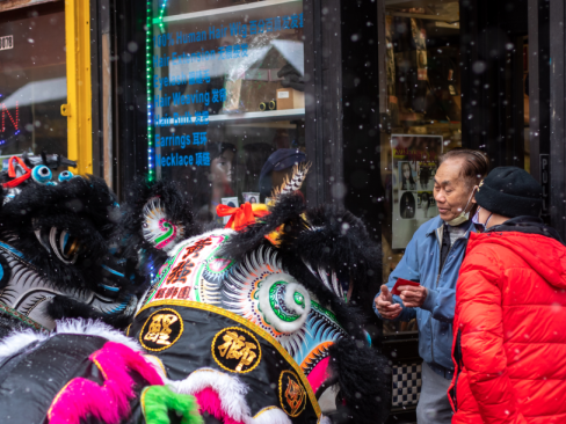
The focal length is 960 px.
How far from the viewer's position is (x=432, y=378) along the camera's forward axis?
4.42m

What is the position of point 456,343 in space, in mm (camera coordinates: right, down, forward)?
(657, 500, 3658)

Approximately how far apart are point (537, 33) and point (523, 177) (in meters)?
0.81

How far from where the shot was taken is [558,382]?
360 cm

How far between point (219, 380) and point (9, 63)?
193 inches

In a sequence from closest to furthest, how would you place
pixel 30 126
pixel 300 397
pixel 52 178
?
pixel 300 397 → pixel 52 178 → pixel 30 126

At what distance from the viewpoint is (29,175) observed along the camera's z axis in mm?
3211

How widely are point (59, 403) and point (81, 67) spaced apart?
172 inches

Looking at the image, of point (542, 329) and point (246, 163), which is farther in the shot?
point (246, 163)

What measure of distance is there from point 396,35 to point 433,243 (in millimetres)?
1397

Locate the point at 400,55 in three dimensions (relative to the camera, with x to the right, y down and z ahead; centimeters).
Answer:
(65, -87, 536)

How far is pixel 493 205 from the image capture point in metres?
3.75

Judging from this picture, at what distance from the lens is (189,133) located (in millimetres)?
5726

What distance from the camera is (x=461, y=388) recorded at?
12.1ft

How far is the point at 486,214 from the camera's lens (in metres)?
3.87

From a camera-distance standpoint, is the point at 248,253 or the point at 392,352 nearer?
the point at 248,253

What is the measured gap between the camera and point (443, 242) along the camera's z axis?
14.7ft

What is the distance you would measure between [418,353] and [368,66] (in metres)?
1.48

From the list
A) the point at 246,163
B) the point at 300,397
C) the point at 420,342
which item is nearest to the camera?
the point at 300,397

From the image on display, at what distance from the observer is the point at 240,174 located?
18.0 feet

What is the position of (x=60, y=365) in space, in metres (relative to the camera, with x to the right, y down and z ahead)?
(-0.50, 0.34, 2.11)

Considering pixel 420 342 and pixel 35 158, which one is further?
pixel 420 342

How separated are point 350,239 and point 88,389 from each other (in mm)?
984
